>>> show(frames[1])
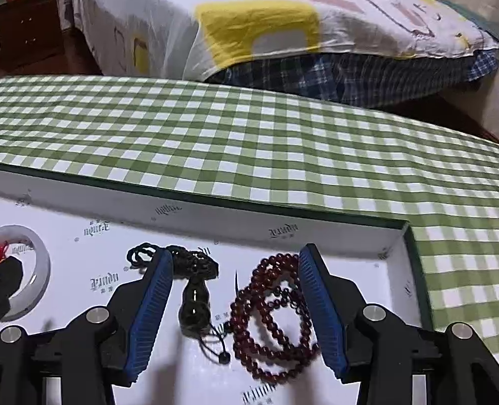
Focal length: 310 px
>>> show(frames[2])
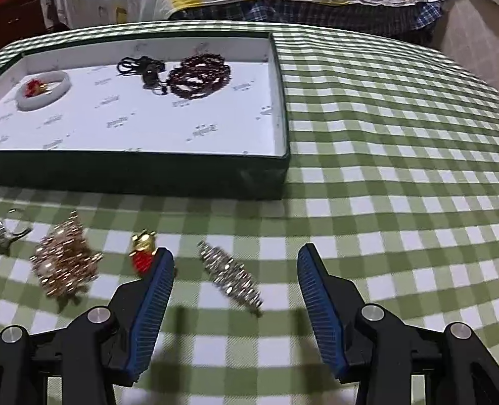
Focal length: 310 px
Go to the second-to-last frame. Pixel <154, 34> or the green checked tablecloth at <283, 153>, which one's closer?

green checked tablecloth at <283, 153>

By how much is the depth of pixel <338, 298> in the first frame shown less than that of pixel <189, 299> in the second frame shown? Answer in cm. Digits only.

5.7

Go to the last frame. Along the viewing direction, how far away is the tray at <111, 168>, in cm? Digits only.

16.9

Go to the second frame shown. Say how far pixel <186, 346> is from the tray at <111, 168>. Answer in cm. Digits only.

10.8

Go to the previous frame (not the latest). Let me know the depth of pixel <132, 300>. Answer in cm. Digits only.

8.6

